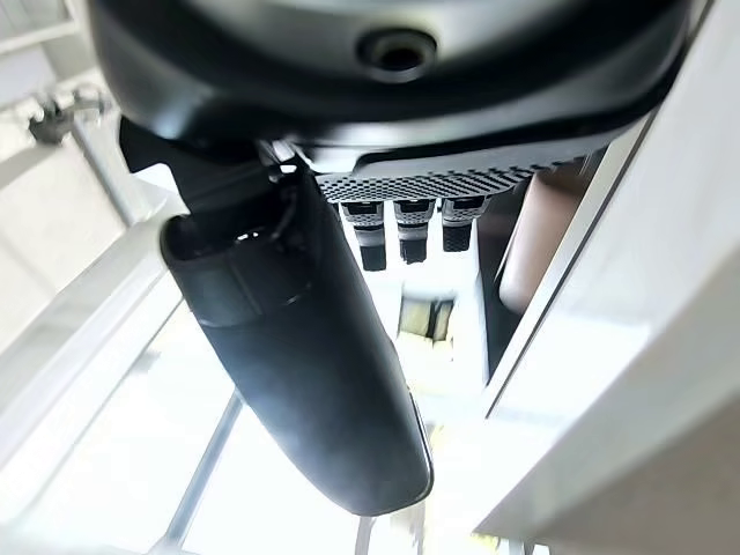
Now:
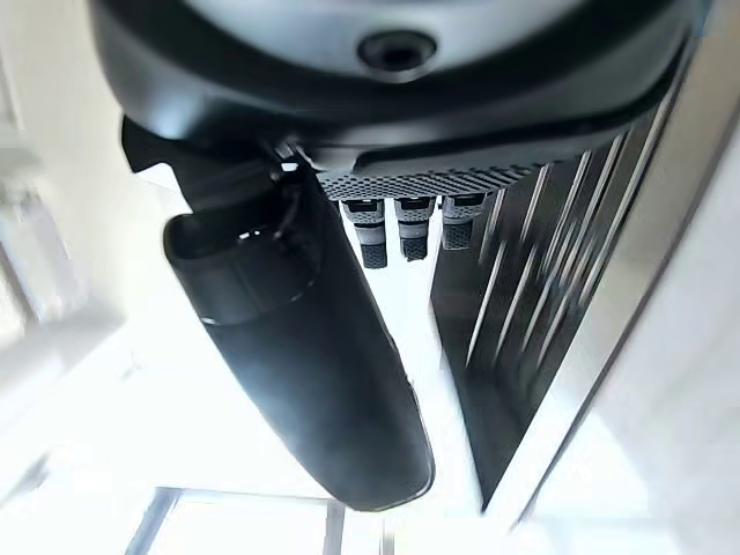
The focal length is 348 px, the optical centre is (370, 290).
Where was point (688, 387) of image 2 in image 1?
[589, 267]
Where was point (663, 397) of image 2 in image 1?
[580, 272]
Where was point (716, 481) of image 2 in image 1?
[588, 309]
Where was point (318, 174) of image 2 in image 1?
on the gripper
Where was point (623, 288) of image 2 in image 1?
[579, 213]
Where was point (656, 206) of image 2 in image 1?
[601, 166]
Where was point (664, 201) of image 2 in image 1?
[605, 164]
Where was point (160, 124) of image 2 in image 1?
on the gripper
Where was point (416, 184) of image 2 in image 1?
on the gripper
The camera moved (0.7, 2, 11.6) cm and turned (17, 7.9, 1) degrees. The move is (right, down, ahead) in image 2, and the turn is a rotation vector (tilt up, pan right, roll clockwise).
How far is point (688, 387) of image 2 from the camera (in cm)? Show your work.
Same point in image 1: (589, 267)
Lens distortion: small
Corrected for the turn = (589, 267) rotated by (-17, -7.9, -1) degrees = (531, 366)
Shift in x = 531 - 688 = -157 px
Pixels from centre = 531 - 370 = 161 px
Depth = (focal length * move right - pixels from centre * move ahead) / shift = (348 * 0.7 - 161 * 11.6) / (-157) = (243.6 - 1867.6) / (-157) = -1624 / (-157) = 10.3 cm
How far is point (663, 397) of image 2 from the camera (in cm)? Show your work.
Same point in image 1: (580, 272)
Lens distortion: small
Corrected for the turn = (580, 272) rotated by (-17, -7.9, -1) degrees = (524, 372)
Shift in x = 524 - 663 = -139 px
Pixels from centre = 524 - 370 = 154 px
Depth = (focal length * move right - pixels from centre * move ahead) / shift = (348 * 0.7 - 154 * 11.6) / (-139) = (243.6 - 1786.4) / (-139) = -1542.8 / (-139) = 11.1 cm
